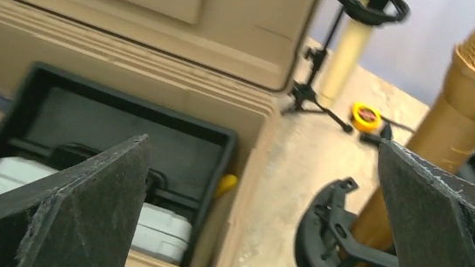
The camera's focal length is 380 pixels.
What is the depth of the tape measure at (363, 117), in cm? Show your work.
Actual size ≈ 6.3 cm
Edge pixels: (351, 112), (380, 125)
Size in the image = √((380 − 351)² + (125 − 112)²) = 32 px
Distance = focal length × actual size / size in the image = 380 × 6.3 / 32 = 74.8 cm
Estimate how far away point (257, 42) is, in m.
0.485
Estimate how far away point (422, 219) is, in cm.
10.3
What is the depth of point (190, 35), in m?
0.490
